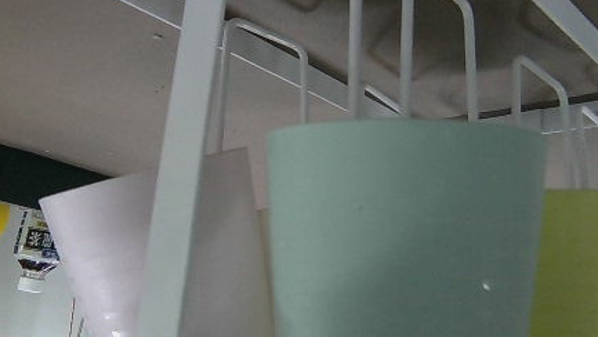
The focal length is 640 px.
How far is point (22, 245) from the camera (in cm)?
78.8
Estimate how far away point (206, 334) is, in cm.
20.1
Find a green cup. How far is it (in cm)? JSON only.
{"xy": [405, 220], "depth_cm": 14.0}
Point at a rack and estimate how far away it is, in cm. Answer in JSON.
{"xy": [194, 7], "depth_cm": 19.6}
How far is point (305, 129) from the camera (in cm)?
15.1
